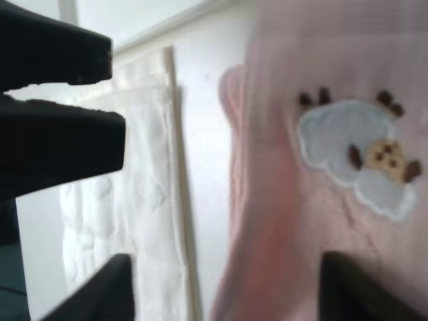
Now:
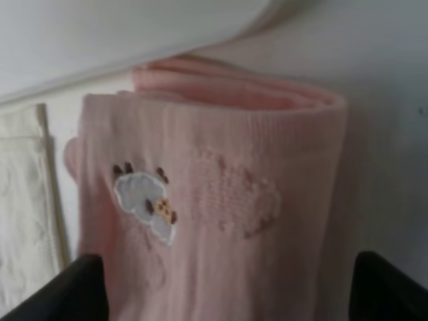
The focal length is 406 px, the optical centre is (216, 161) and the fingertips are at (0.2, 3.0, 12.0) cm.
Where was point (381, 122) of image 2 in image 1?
out of view
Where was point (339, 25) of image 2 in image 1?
out of view
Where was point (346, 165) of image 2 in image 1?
out of view
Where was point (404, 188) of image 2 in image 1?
out of view
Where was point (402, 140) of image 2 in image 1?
out of view
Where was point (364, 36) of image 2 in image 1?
out of view
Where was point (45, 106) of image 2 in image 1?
[173, 49]
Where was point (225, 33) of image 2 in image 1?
out of view
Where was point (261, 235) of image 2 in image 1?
out of view
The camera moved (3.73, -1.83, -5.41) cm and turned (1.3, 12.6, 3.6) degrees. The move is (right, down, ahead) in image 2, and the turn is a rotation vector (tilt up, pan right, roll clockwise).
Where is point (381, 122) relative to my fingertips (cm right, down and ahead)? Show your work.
Same point in image 1: out of view, so can't triangulate
Depth by eye ≈ 14.5 cm
Right of the camera = (x - centre x) * depth / focal length = (381 - 216) * 14.5 / 406 = 5.9 cm
Down from the camera = (y - centre y) * depth / focal length = (122 - 161) * 14.5 / 406 = -1.4 cm
From the fingertips = (right, down, depth) - fingertips = (5.9, -1.4, 14.5) - (0.2, 3.0, 12.0) = (5.7, -4.4, 2.5) cm
If I closed now, would that point be between the fingertips? no
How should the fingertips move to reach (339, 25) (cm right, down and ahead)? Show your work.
Same point in image 1: out of view, so can't triangulate
Depth by eye ≈ 14.8 cm
Right of the camera = (x - centre x) * depth / focal length = (339 - 216) * 14.8 / 406 = 4.5 cm
Down from the camera = (y - centre y) * depth / focal length = (25 - 161) * 14.8 / 406 = -5.0 cm
From the fingertips = (right, down, depth) - fingertips = (4.5, -5.0, 14.8) - (0.2, 3.0, 12.0) = (4.3, -8.0, 2.8) cm
If I closed now, would that point be between the fingertips? no
